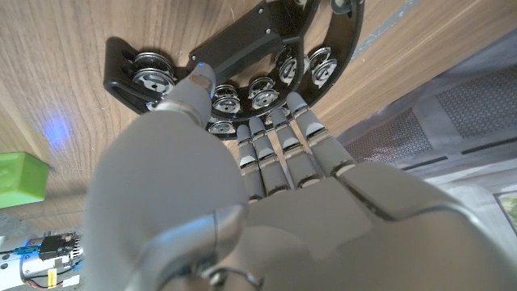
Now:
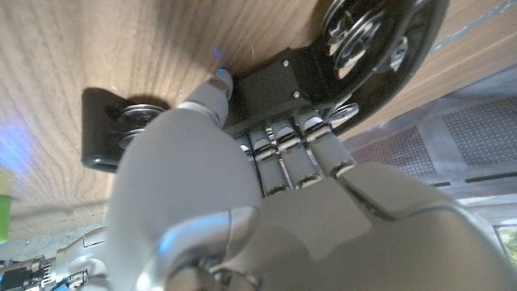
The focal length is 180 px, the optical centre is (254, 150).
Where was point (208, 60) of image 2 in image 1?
[199, 20]
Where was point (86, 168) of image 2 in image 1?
[108, 137]
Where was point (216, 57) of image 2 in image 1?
[204, 18]
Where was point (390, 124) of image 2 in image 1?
[387, 109]
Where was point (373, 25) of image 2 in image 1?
out of view
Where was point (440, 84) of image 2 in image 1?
[425, 61]
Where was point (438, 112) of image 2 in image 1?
[431, 92]
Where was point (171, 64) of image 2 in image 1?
[172, 23]
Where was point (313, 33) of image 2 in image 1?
out of view
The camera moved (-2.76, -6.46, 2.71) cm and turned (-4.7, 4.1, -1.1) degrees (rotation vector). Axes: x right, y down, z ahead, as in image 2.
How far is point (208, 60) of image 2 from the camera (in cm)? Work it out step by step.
In image 1: (199, 20)
Lens distortion: small, but non-square pixels can throw off triangulation
Depth ≈ 12.1 cm
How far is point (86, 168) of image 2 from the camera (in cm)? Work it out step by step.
In image 1: (108, 137)
Lens distortion: small
Without the rotation = (108, 137) rotated by (4.7, -4.1, 1.1) degrees = (84, 118)
Shift in y = 118 - 168 = -50 px
Pixels from centre = 118 - 150 = -32 px
Depth = (focal length · move down - pixels from centre · move ahead) / shift = (180 · (-6.46) - (-32) · 2.71) / (-50) = (-1162.8 - (-86.72)) / (-50) = -1076.08 / (-50) = 21.5 cm
